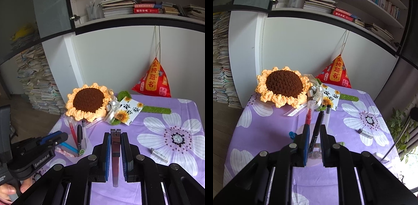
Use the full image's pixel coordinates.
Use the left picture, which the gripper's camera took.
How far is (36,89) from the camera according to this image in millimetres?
1241

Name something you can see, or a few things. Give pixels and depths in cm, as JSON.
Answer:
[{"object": "dark clip", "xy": [115, 157], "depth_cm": 11.9}]

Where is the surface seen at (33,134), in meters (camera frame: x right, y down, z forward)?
(-0.853, 0.381, 1.157)

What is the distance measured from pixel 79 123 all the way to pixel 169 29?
625 millimetres

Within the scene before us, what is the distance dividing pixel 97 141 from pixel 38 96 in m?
1.298

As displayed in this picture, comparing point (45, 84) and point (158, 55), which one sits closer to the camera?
point (158, 55)

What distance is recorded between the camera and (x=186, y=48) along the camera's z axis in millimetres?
425

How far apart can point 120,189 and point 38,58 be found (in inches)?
44.91

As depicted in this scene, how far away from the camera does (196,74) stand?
477 mm

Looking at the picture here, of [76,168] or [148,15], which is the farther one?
[148,15]

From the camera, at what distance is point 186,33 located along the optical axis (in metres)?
0.375

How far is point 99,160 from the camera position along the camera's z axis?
7.8cm

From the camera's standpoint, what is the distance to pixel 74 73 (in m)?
0.744

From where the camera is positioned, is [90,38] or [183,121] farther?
[90,38]

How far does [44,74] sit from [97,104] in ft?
2.741

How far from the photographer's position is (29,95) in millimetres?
1422

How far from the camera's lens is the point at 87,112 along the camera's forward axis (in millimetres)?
417

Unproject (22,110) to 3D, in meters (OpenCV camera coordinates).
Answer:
(-1.459, 0.123, 1.682)
